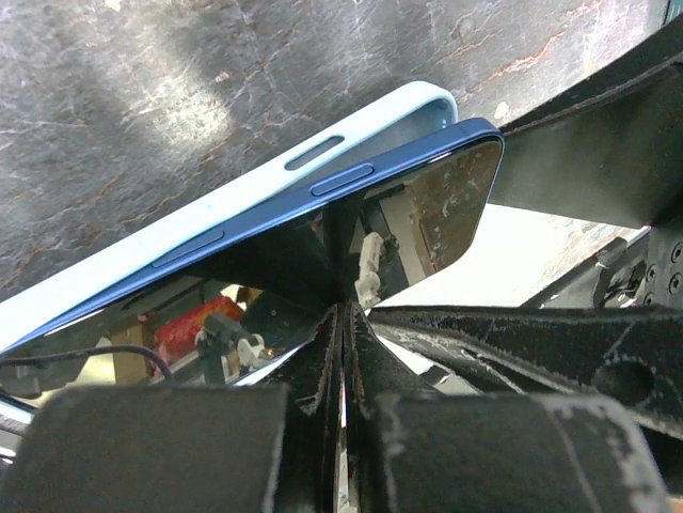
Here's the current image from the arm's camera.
Input: Depth reading at the spot at pixel (398,204)? Reply in plain English.
Output: The camera is 12.4cm from the spot at pixel (398,204).
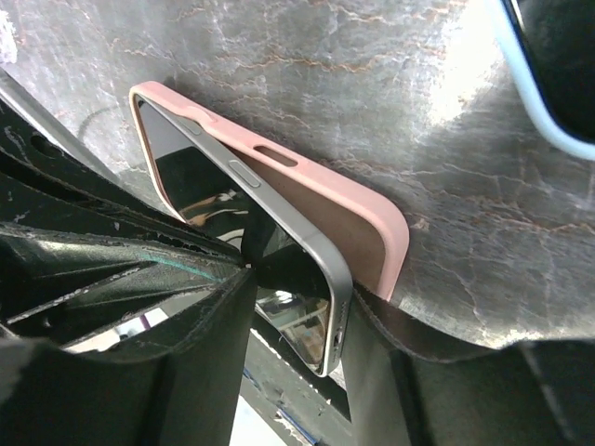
Input: Depth reading at the spot at pixel (548,210)? Reply in plain English.
Output: The camera is 8.5cm from the spot at pixel (548,210).
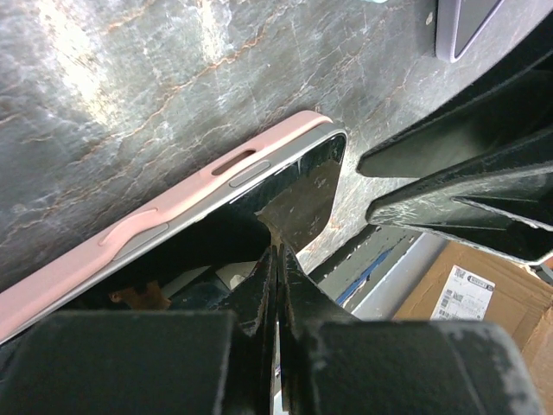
Input: Depth reading at the spot at pixel (406,301)? Reply in plain English.
Output: The camera is 61.7cm from the spot at pixel (406,301).
